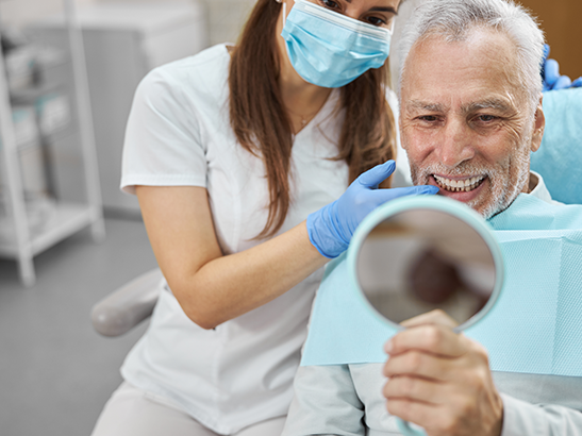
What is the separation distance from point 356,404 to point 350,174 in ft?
1.52

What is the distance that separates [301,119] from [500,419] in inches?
30.5

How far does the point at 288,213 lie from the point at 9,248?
2102 mm

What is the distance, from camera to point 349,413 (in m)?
1.06

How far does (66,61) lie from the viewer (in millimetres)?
3154

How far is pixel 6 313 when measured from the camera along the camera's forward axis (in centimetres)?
274

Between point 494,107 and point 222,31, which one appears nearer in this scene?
point 494,107

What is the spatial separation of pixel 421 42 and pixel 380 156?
13.7 inches

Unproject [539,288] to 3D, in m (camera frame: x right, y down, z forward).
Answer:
(0.38, 0.11, 0.97)

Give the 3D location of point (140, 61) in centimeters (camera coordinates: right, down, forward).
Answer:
(-75, -79, 327)

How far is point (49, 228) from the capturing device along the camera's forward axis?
124 inches

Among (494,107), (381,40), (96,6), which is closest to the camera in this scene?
(494,107)

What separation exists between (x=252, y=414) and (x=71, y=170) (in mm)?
2471

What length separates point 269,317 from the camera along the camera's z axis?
4.26 ft

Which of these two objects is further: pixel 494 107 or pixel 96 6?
pixel 96 6

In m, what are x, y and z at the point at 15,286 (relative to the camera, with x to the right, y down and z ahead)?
(-1.24, 0.31, 2.95)

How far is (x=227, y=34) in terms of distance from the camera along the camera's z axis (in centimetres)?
383

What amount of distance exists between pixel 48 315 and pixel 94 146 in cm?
113

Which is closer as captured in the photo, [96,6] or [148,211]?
[148,211]

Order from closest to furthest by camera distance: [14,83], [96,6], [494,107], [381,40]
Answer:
[494,107]
[381,40]
[14,83]
[96,6]

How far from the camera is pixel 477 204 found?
998 millimetres

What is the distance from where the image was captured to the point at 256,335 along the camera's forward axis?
1.30m

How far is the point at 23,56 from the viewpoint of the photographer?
114 inches
